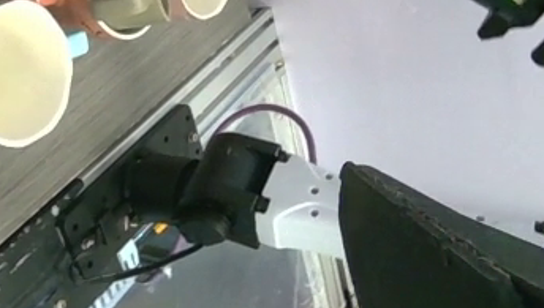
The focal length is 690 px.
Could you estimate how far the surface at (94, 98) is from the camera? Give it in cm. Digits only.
58.1
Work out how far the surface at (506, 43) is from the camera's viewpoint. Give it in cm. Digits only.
75.3
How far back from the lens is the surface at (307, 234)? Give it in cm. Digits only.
53.3
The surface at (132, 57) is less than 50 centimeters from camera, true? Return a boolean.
false
